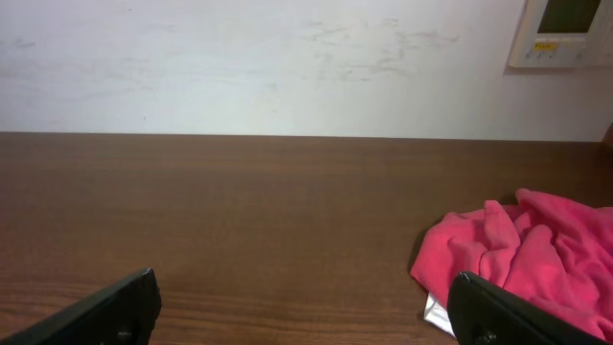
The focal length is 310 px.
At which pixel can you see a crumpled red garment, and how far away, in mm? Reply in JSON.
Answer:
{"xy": [522, 251], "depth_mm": 289}

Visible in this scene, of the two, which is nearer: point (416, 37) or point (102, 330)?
point (102, 330)

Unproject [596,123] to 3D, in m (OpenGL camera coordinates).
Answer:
(0.558, 0.092, -0.587)

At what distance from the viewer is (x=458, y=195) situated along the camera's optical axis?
439 mm

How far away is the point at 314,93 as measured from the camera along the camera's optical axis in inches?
23.29

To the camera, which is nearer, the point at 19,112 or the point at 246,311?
the point at 246,311

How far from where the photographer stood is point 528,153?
1.823 ft

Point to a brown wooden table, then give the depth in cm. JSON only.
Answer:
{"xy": [248, 211], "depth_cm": 41.1}

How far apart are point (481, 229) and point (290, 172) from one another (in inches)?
10.83

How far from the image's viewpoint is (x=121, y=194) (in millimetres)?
447

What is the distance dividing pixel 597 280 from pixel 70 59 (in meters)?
0.820

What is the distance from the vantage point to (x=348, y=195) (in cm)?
43.9

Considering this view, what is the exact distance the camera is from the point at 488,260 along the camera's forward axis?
0.288 m

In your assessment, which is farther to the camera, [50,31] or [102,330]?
[50,31]

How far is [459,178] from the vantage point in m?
0.481

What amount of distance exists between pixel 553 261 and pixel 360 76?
0.408 meters

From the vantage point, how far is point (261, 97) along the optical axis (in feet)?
1.971

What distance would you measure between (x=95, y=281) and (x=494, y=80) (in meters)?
0.669

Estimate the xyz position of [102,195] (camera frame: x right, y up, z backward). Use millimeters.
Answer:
(-291, -34, -445)

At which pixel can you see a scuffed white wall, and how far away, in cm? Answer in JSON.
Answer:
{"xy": [268, 66], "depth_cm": 57.2}
